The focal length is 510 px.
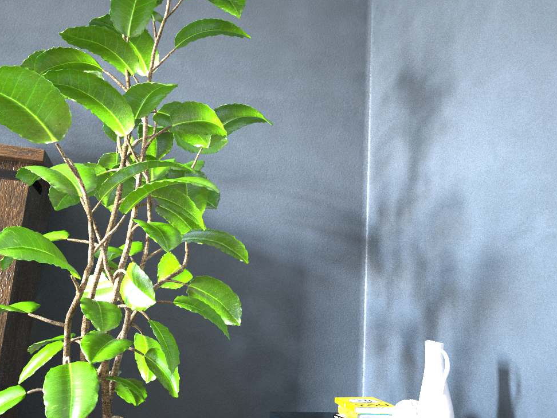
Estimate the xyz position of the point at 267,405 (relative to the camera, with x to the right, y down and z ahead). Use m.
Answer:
(-0.05, 0.81, 2.09)

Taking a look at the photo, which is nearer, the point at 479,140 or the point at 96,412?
the point at 479,140

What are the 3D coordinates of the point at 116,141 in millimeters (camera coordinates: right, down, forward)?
(-539, -224, 1689)

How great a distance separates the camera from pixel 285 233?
2259 mm

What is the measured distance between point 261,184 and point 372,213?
527 mm

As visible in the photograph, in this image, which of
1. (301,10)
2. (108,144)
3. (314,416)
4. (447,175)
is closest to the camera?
(314,416)

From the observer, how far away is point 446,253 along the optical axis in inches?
67.9

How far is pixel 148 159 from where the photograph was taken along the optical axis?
157 cm

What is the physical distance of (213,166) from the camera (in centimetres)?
223

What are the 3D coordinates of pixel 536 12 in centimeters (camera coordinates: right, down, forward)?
(73, -55, 144)

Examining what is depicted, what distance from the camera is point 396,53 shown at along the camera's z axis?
229 cm

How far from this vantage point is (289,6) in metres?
2.50

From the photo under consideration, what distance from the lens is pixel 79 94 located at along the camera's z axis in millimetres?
1304

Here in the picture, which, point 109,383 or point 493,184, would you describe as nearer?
point 109,383

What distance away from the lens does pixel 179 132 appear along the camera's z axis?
5.37 feet

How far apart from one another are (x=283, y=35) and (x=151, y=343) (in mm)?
1620

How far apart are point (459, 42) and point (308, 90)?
2.63 feet

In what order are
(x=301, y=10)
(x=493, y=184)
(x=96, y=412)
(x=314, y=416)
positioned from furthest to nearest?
(x=301, y=10) > (x=96, y=412) > (x=314, y=416) > (x=493, y=184)

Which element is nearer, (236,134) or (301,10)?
(236,134)

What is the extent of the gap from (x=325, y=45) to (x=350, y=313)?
1.30m

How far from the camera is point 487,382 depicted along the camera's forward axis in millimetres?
1452

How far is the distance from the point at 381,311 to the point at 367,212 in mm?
484

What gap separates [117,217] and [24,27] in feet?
2.93
